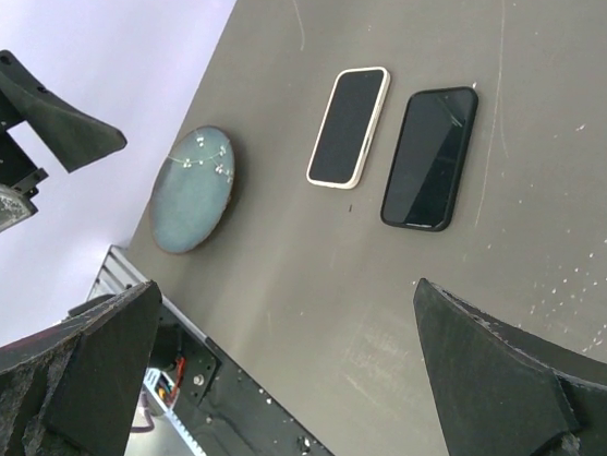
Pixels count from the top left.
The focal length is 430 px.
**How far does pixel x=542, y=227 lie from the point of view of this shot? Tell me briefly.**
Maybe 364 mm.

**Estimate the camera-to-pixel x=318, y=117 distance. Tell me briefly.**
Roughly 567 mm.

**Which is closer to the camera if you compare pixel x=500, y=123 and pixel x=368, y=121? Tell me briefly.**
Closer: pixel x=500, y=123

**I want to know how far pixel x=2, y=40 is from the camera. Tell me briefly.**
Approximately 613 mm.

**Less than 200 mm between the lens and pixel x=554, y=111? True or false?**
False

